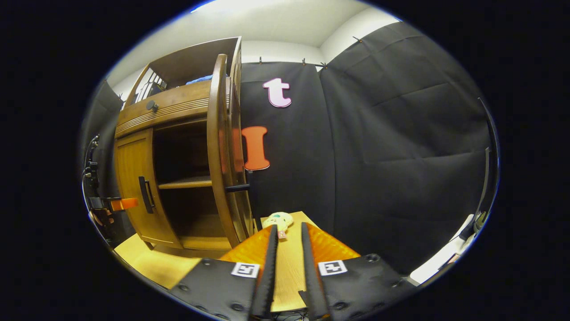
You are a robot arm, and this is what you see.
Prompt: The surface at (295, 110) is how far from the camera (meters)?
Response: 1.019 meters

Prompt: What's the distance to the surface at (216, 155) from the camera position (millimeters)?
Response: 128 millimeters

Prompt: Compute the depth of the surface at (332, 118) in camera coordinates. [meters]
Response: 1.036 meters

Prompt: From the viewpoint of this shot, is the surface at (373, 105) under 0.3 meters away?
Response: no

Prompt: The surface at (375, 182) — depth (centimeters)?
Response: 69.4 centimeters

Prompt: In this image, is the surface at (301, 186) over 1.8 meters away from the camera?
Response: no

